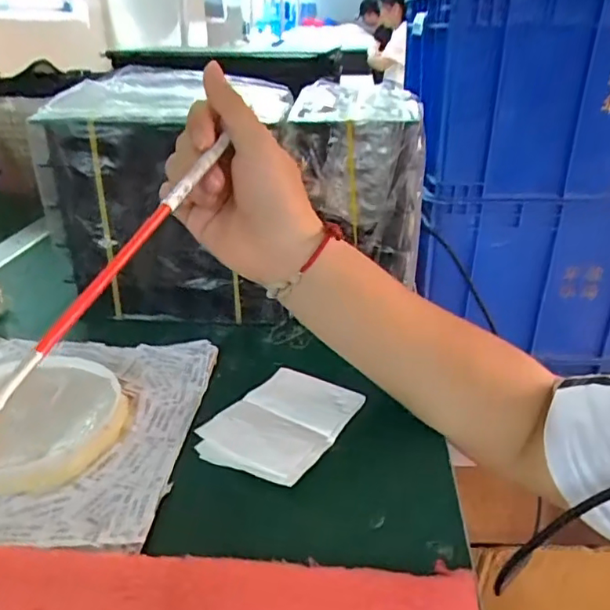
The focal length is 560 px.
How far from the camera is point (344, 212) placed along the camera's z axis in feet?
1.446

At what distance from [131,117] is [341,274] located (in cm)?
21.6

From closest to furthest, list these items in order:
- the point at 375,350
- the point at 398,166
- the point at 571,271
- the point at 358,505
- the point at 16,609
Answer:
the point at 16,609 < the point at 358,505 < the point at 375,350 < the point at 398,166 < the point at 571,271

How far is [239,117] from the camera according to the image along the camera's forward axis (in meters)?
0.319

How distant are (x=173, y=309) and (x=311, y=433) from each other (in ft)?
0.628

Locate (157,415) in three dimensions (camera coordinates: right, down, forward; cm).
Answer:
(-9.9, 7.5, 37.9)

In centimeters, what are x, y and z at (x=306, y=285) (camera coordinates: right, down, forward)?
(0.1, -1.2, 34.3)

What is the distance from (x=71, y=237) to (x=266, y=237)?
0.772ft

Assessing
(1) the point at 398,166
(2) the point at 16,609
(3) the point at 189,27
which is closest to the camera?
(2) the point at 16,609

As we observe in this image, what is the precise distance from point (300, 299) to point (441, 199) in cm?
54.2

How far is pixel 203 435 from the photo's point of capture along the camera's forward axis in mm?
352

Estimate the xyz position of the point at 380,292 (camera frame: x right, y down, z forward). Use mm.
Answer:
(48, -8, 359)

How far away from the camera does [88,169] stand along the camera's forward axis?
44.0 cm

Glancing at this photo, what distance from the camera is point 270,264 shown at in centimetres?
33.1

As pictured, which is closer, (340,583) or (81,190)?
(340,583)

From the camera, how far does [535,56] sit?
0.821 metres

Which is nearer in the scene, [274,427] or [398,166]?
[274,427]

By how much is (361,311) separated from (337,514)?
12.2 cm

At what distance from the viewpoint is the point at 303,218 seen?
0.327 metres

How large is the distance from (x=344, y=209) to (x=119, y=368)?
210 mm

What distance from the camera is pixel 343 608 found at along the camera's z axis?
0.812 ft

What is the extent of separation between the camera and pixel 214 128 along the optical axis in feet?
1.020
